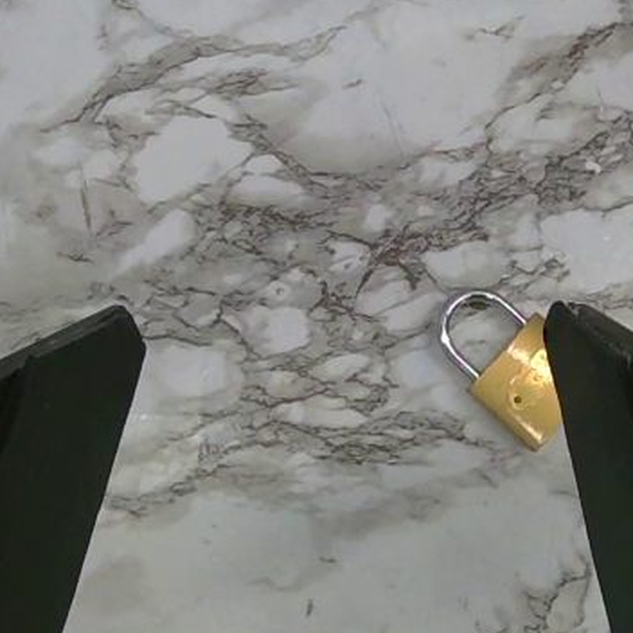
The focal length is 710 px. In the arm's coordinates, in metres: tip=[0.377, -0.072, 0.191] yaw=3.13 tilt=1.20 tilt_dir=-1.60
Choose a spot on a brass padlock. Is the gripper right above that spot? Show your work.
Brass padlock: pixel (517, 385)
Going straight down, the gripper lands at: (339, 399)
Error right in the picture ≈ 0.077 m
Error up in the picture ≈ 0.004 m
Picture right, in the arm's axes = (cos(yaw), sin(yaw)) = (cos(3.13), sin(3.13)) = (-1.000, 0.012)
Picture up, in the arm's axes = (-sin(yaw), cos(yaw)) = (-0.012, -1.000)
Move = error right × picture right + error up × picture up = 0.077 × (-1.000, 0.012) + 0.004 × (-0.012, -1.000) = (-0.077, -0.003) m
Target = tip + move = (0.377, -0.072) + (-0.077, -0.003) = (0.300, -0.075) m
Length of the move = √((-0.077)² + (-0.003)²) = 0.077 m
Lined up (within 0.02 m)? 0.077 ≥ 0.02, so no
